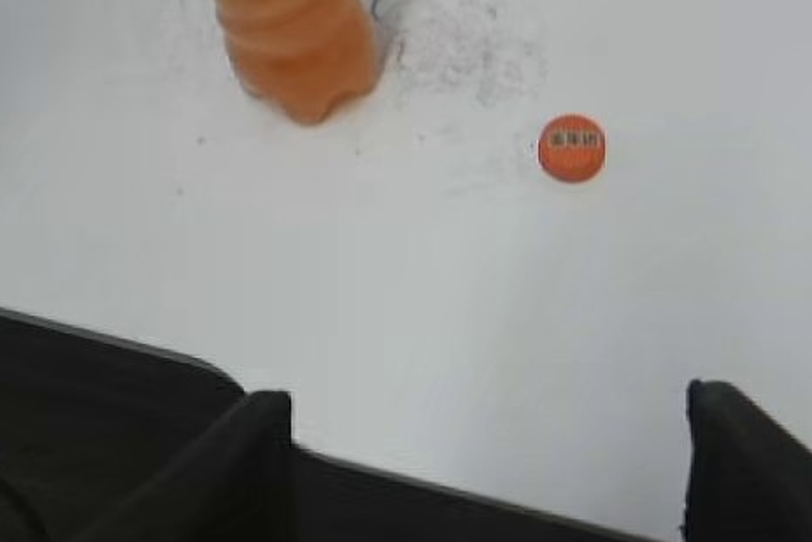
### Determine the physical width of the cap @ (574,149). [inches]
1.1 inches

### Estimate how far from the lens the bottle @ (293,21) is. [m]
0.324 meters

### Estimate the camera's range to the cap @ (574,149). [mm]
364 millimeters

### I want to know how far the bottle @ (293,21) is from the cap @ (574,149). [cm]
12.3 centimeters

